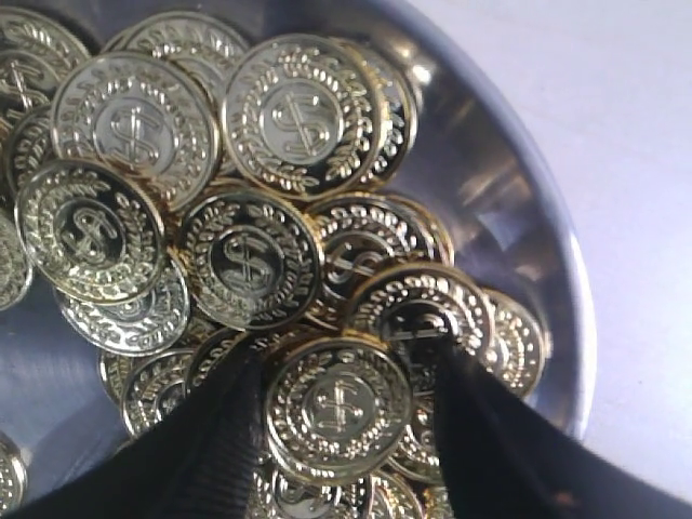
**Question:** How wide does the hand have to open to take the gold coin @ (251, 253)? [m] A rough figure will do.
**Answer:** approx. 0.03 metres

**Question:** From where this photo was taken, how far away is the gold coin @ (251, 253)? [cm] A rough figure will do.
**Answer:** approx. 11 centimetres

